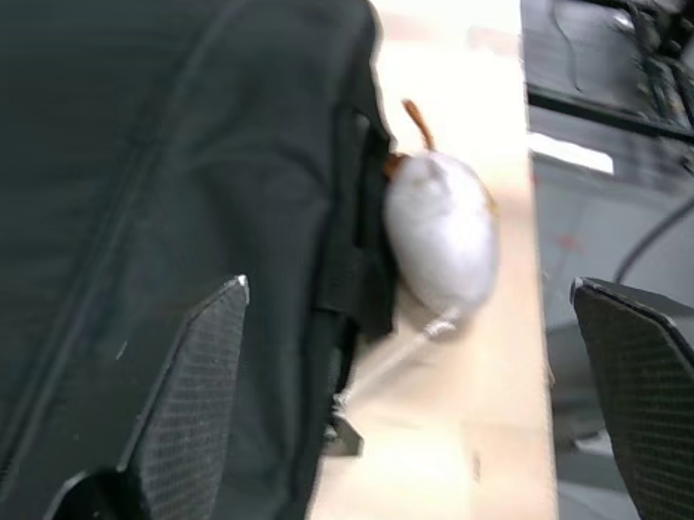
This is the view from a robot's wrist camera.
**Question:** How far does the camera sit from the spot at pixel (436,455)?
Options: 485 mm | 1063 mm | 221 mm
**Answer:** 221 mm

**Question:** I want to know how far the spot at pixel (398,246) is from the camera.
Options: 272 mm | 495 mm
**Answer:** 272 mm

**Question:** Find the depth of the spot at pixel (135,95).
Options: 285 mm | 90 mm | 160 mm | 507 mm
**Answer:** 285 mm

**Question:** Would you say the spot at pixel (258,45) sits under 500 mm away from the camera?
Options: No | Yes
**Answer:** Yes

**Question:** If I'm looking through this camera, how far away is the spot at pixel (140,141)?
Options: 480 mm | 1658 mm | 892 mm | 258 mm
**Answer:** 258 mm

